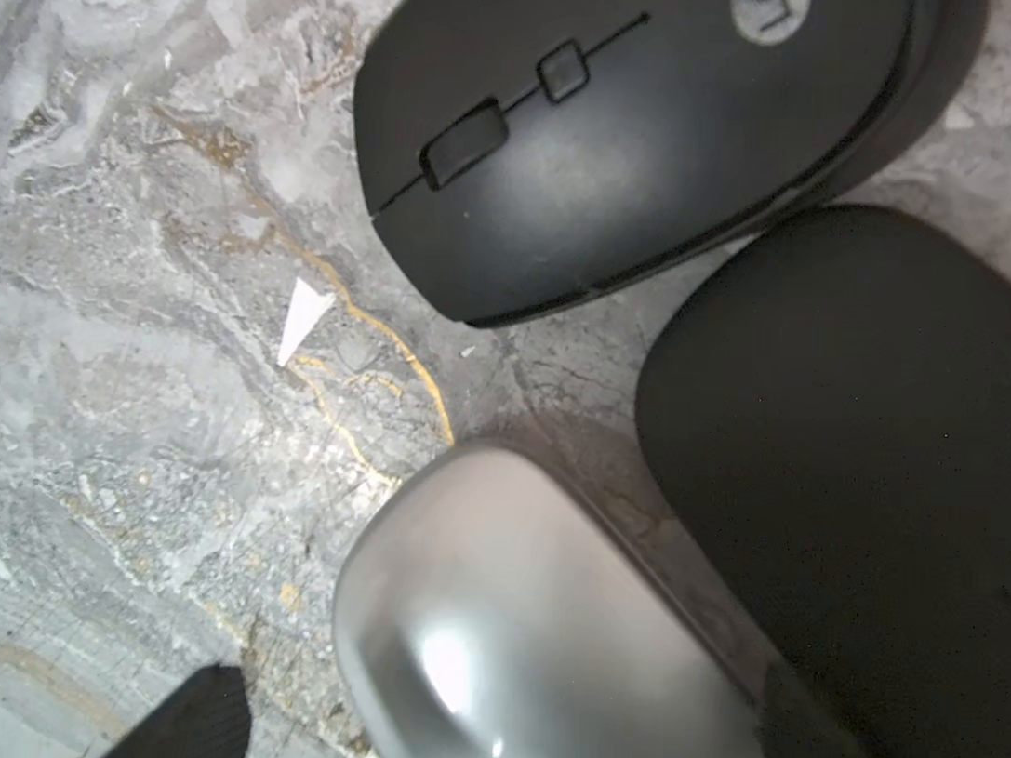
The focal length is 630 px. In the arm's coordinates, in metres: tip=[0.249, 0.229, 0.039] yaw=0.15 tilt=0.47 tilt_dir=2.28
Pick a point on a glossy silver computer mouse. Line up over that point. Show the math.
Glossy silver computer mouse: pixel (521, 621)
Going straight down, the gripper lands at: (528, 662)
Error right in the picture: about -0.002 m
Error up in the picture: about 0.006 m
Picture right, in the arm's axes = (cos(yaw), sin(yaw)) = (cos(0.15), sin(0.15)) = (0.989, 0.149)
Picture up, in the arm's axes = (-sin(yaw), cos(yaw)) = (-0.149, 0.989)
Move = error right * picture right + error up * picture up = -0.002 * (0.989, 0.149) + 0.006 * (-0.149, 0.989) = (-0.003, 0.006) m
New position = tip + move = (0.249, 0.229) + (-0.003, 0.006) = (0.246, 0.235) m
Length of the move = sqrt((-0.003)^2 + 0.006^2) = 0.007 m
Lined up before the move (within 0.02 m)? 0.007 < 0.02, so yes
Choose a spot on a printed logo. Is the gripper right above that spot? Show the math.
Printed logo: pixel (772, 1)
Going straight down, the gripper lands at: (528, 662)
Error right in the picture: about 0.033 m
Error up in the picture: about 0.091 m
Picture right, in the arm's axes = (cos(yaw), sin(yaw)) = (cos(0.15), sin(0.15)) = (0.989, 0.149)
Picture up, in the arm's axes = (-sin(yaw), cos(yaw)) = (-0.149, 0.989)
Move = error right * picture right + error up * picture up = 0.033 * (0.989, 0.149) + 0.091 * (-0.149, 0.989) = (0.019, 0.095) m
New position = tip + move = (0.249, 0.229) + (0.019, 0.095) = (0.268, 0.324) m
Length of the move = sqrt(0.019^2 + 0.095^2) = 0.097 m
Lined up (within 0.02 m)? 0.097 >= 0.02, so no
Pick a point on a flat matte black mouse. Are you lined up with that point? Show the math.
Flat matte black mouse: pixel (1003, 516)
Going straight down, the gripper lands at: (528, 662)
Error right in the picture: about 0.066 m
Error up in the picture: about 0.029 m
Picture right, in the arm's axes = (cos(yaw), sin(yaw)) = (cos(0.15), sin(0.15)) = (0.989, 0.149)
Picture up, in the arm's axes = (-sin(yaw), cos(yaw)) = (-0.149, 0.989)
Move = error right * picture right + error up * picture up = 0.066 * (0.989, 0.149) + 0.029 * (-0.149, 0.989) = (0.061, 0.039) m
New position = tip + move = (0.249, 0.229) + (0.061, 0.039) = (0.310, 0.268) m
Length of the move = sqrt(0.061^2 + 0.039^2) = 0.072 m
Lined up (within 0.02 m)? 0.072 >= 0.02, so no
